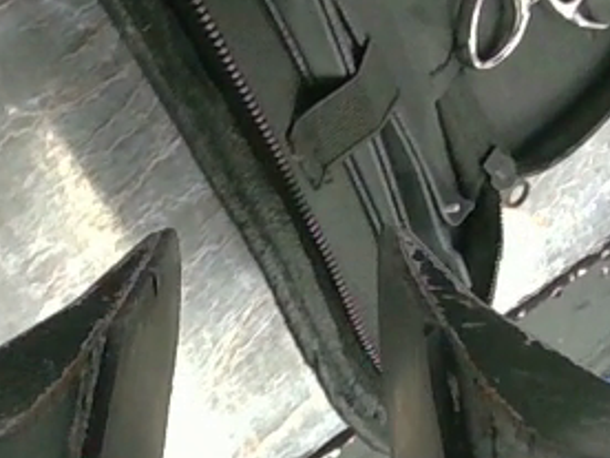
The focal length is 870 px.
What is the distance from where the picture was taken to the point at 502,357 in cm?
9.3

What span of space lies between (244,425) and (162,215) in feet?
0.234

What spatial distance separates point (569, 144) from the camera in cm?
27.8

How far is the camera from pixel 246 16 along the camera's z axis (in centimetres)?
15.1

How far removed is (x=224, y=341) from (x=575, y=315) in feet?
0.512

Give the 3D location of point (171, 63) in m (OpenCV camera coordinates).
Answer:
(-0.022, -0.028, 0.142)

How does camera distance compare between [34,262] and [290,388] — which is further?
[290,388]

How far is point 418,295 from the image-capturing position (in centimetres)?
11.3

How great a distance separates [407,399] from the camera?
0.376ft

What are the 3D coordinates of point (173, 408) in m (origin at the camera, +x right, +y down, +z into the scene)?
(-0.034, 0.046, 0.227)

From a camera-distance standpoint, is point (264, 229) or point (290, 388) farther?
point (290, 388)

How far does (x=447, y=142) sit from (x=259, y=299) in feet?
0.224

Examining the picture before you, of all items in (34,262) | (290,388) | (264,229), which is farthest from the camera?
(290,388)

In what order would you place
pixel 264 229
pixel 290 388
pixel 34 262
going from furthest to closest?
pixel 290 388
pixel 34 262
pixel 264 229

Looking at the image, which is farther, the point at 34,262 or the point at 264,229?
the point at 34,262

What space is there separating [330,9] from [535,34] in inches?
4.78

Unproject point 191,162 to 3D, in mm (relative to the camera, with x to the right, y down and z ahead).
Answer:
(-27, -16, 205)

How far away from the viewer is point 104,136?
189 mm

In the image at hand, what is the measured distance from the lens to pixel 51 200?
187 mm

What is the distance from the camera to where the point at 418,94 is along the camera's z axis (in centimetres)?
23.4

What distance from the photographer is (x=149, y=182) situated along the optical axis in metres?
0.200

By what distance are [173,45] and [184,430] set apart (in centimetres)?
12.4

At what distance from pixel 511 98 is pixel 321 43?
0.388 ft
